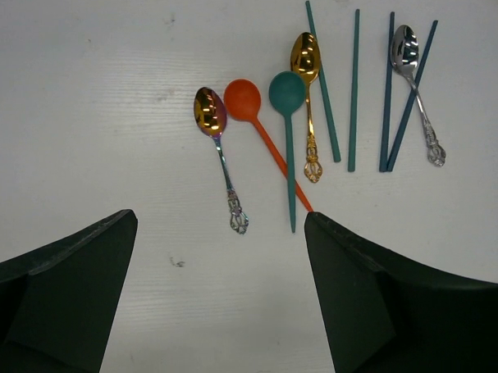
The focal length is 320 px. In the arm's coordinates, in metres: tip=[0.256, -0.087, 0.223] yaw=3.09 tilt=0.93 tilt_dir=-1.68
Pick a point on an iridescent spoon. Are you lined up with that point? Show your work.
Iridescent spoon: pixel (211, 115)
Spot straight below the gripper: (214, 205)
Error right in the image ≈ -0.004 m
Error up in the image ≈ 0.095 m
Image right, in the arm's axes = (cos(yaw), sin(yaw)) = (cos(3.09), sin(3.09)) = (-0.999, 0.052)
Image up, in the arm's axes = (-sin(yaw), cos(yaw)) = (-0.052, -0.999)
Move = error right × image right + error up × image up = -0.004 × (-0.999, 0.052) + 0.095 × (-0.052, -0.999) = (-0.001, -0.095) m
Target = tip + move = (0.256, -0.087) + (-0.001, -0.095) = (0.255, -0.182) m
Distance to move = √((-0.001)² + (-0.095)²) = 0.095 m
Lined up (within 0.02 m)? 0.095 ≥ 0.02, so no
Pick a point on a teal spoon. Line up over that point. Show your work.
Teal spoon: pixel (288, 94)
Spot straight below the gripper: (214, 205)
Error right in the image ≈ 0.080 m
Error up in the image ≈ 0.122 m
Image right, in the arm's axes = (cos(yaw), sin(yaw)) = (cos(3.09), sin(3.09)) = (-0.999, 0.052)
Image up, in the arm's axes = (-sin(yaw), cos(yaw)) = (-0.052, -0.999)
Move = error right × image right + error up × image up = 0.080 × (-0.999, 0.052) + 0.122 × (-0.052, -0.999) = (-0.086, -0.118) m
Target = tip + move = (0.256, -0.087) + (-0.086, -0.118) = (0.170, -0.205) m
Distance to move = √((-0.086)² + (-0.118)²) = 0.146 m
Lined up already (within 0.02 m)? 0.146 ≥ 0.02, so no
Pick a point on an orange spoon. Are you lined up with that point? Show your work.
Orange spoon: pixel (244, 102)
Spot straight below the gripper: (214, 205)
Error right in the image ≈ 0.031 m
Error up in the image ≈ 0.111 m
Image right, in the arm's axes = (cos(yaw), sin(yaw)) = (cos(3.09), sin(3.09)) = (-0.999, 0.052)
Image up, in the arm's axes = (-sin(yaw), cos(yaw)) = (-0.052, -0.999)
Move = error right × image right + error up × image up = 0.031 × (-0.999, 0.052) + 0.111 × (-0.052, -0.999) = (-0.037, -0.109) m
Target = tip + move = (0.256, -0.087) + (-0.037, -0.109) = (0.219, -0.196) m
Distance to move = √((-0.037)² + (-0.109)²) = 0.115 m
Lined up (within 0.02 m)? 0.115 ≥ 0.02, so no
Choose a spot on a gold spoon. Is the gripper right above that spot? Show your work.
Gold spoon: pixel (304, 58)
Spot straight below the gripper: (214, 205)
Error right in the image ≈ 0.096 m
Error up in the image ≈ 0.159 m
Image right, in the arm's axes = (cos(yaw), sin(yaw)) = (cos(3.09), sin(3.09)) = (-0.999, 0.052)
Image up, in the arm's axes = (-sin(yaw), cos(yaw)) = (-0.052, -0.999)
Move = error right × image right + error up × image up = 0.096 × (-0.999, 0.052) + 0.159 × (-0.052, -0.999) = (-0.104, -0.154) m
Target = tip + move = (0.256, -0.087) + (-0.104, -0.154) = (0.152, -0.241) m
Distance to move = √((-0.104)² + (-0.154)²) = 0.186 m
Lined up (within 0.02 m)? 0.186 ≥ 0.02, so no
